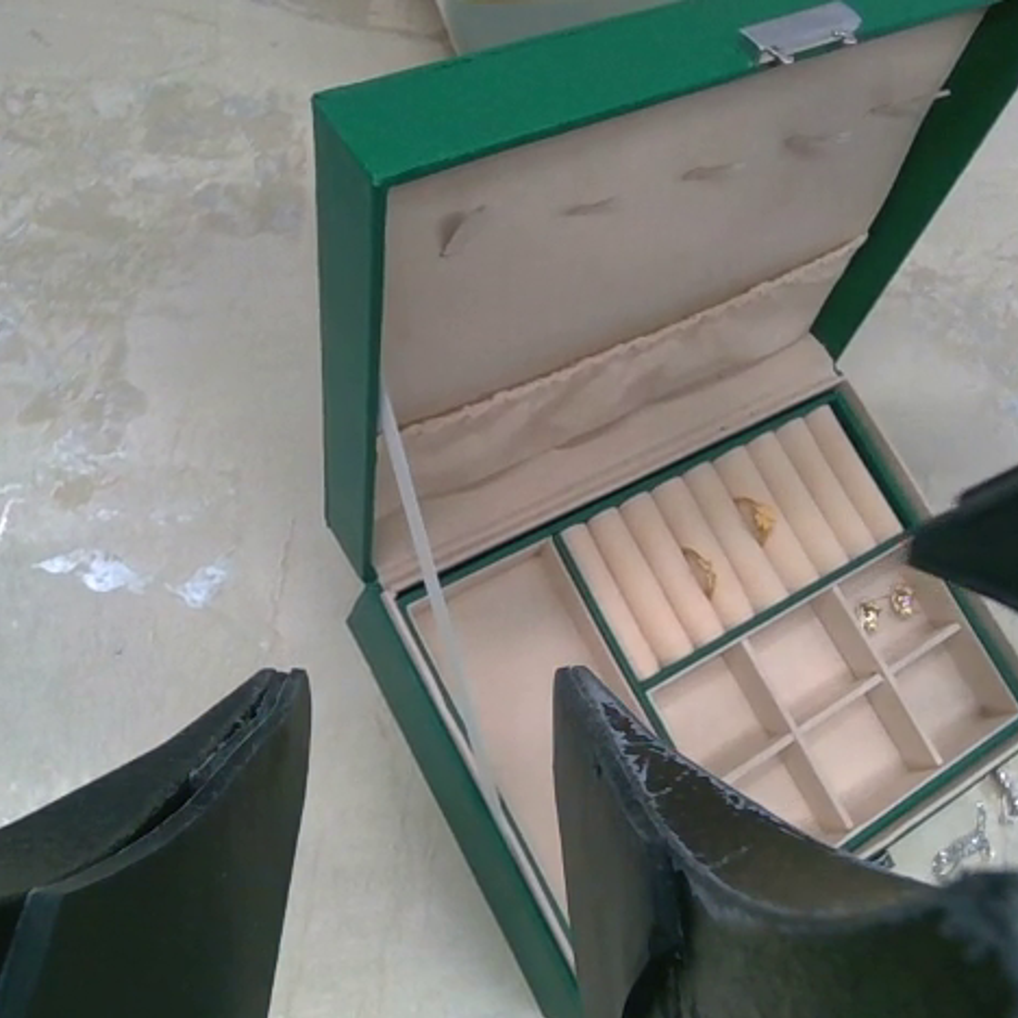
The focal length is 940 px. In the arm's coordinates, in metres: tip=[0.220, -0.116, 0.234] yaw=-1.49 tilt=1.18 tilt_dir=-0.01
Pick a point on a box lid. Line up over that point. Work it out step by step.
Box lid: at (614, 185)
Spot straight below the gripper: (321, 790)
Gap right in the picture ≈ 0.056 m
Gap up in the picture ≈ 0.143 m
Picture right, in the arm's axes = (cos(yaw), sin(yaw)) = (cos(-1.49), sin(-1.49)) = (0.081, -0.997)
Picture up, in the arm's axes = (-sin(yaw), cos(yaw)) = (0.997, 0.081)
Move = gap right × picture right + gap up × picture up = 0.056 × (0.081, -0.997) + 0.143 × (0.997, 0.081) = (0.147, -0.044) m
Target = tip + move = (0.220, -0.116) + (0.147, -0.044) = (0.367, -0.160) m
Distance to move = √(0.147² + (-0.044)²) = 0.153 m
Lined up already (within 0.02 m)? 0.153 ≥ 0.02, so no
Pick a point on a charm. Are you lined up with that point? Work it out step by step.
Charm: at (753, 512)
Spot straight below the gripper: (321, 790)
Gap right in the picture ≈ 0.159 m
Gap up in the picture ≈ 0.105 m
Picture right, in the arm's axes = (cos(yaw), sin(yaw)) = (cos(-1.49), sin(-1.49)) = (0.081, -0.997)
Picture up, in the arm's axes = (-sin(yaw), cos(yaw)) = (0.997, 0.081)
Move = gap right × picture right + gap up × picture up = 0.159 × (0.081, -0.997) + 0.105 × (0.997, 0.081) = (0.118, -0.150) m
Target = tip + move = (0.220, -0.116) + (0.118, -0.150) = (0.338, -0.266) m
Distance to move = √(0.118² + (-0.150)²) = 0.191 m
Lined up (within 0.02 m)? 0.191 ≥ 0.02, so no
